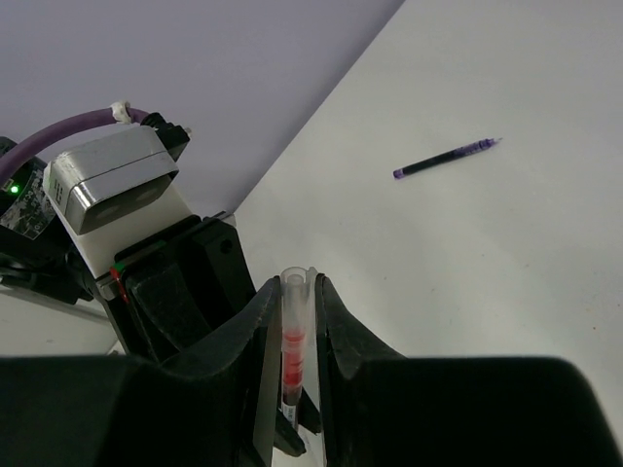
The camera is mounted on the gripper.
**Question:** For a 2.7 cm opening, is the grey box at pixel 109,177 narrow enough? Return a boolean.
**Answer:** False

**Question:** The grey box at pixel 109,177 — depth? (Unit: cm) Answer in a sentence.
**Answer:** The depth of the grey box at pixel 109,177 is 14.9 cm.

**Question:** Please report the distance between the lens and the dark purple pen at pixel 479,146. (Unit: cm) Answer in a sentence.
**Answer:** Measured from the camera, the dark purple pen at pixel 479,146 is 38.2 cm away.

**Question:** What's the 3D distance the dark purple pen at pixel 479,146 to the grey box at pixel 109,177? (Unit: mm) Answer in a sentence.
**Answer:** The straight-line distance between the dark purple pen at pixel 479,146 and the grey box at pixel 109,177 is 345 mm.

